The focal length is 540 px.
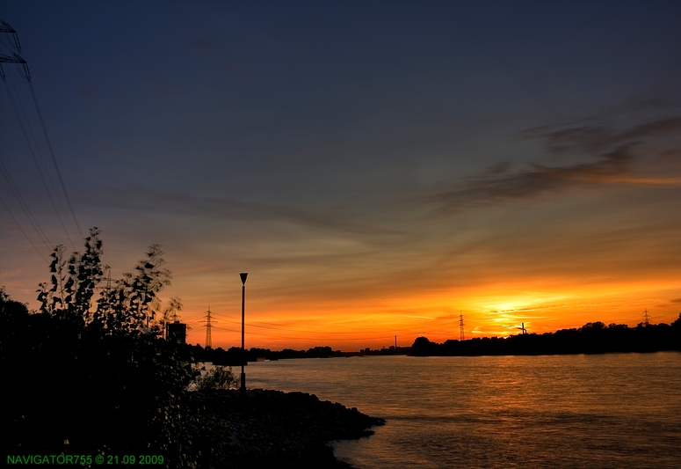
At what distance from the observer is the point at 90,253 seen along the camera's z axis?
1293 cm

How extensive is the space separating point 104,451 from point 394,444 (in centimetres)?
3824

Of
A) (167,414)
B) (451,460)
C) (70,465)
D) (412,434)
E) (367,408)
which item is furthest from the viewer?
(367,408)

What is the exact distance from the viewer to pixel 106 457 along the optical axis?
39.1 ft

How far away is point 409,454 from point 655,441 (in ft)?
84.6

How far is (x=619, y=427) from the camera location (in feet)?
199

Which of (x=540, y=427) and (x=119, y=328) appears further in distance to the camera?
(x=540, y=427)

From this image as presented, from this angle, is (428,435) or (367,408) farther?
(367,408)

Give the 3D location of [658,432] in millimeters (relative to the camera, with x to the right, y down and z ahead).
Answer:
(33074, 20557, 56000)

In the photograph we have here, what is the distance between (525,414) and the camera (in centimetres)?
7550

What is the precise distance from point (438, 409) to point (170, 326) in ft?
232

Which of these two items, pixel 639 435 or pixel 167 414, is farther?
pixel 639 435

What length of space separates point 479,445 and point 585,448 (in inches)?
363

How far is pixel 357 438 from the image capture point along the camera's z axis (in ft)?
157

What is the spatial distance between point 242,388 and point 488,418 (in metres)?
37.2

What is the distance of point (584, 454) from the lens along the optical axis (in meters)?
44.8

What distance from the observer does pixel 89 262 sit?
1295cm

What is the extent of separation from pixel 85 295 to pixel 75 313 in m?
0.51

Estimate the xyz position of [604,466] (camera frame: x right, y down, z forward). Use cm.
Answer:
(1958, 1717, 3988)

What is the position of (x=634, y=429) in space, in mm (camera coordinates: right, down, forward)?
(32076, 21256, 58688)

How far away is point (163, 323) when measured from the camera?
14141 mm

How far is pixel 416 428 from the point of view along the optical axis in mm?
56875

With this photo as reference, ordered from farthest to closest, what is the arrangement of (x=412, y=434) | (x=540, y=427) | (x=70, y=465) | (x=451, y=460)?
(x=540, y=427), (x=412, y=434), (x=451, y=460), (x=70, y=465)
